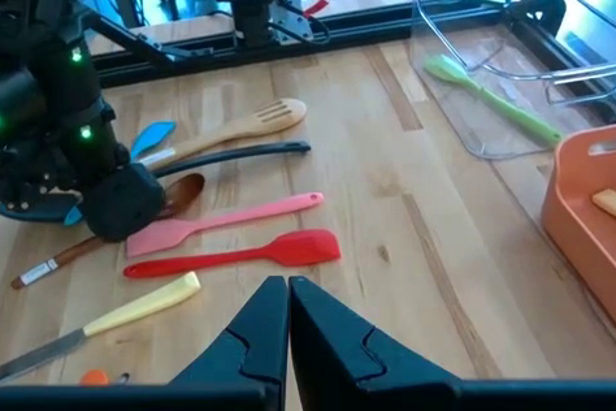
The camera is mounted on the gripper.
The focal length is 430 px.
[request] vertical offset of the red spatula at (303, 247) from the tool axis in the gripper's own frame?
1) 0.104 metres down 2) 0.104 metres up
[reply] 1
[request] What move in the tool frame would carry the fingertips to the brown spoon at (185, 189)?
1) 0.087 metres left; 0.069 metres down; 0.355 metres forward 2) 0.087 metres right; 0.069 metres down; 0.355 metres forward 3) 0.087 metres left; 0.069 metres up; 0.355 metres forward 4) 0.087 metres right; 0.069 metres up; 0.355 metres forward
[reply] 1
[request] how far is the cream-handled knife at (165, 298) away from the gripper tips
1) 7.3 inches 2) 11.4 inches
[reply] 2
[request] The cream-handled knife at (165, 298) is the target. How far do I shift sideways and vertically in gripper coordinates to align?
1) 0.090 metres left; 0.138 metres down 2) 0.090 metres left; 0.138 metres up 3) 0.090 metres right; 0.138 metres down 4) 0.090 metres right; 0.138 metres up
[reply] 1
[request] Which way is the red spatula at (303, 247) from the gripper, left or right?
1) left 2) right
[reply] 2
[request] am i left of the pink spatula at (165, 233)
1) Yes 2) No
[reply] 2
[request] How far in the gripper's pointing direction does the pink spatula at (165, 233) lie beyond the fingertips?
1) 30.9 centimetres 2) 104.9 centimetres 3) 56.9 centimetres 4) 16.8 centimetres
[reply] 1
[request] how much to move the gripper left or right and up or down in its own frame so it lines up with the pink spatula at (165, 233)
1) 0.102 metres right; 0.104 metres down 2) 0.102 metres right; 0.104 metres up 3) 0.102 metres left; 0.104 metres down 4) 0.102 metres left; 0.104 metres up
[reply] 3
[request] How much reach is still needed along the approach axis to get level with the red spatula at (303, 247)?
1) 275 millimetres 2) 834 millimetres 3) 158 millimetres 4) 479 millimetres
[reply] 1
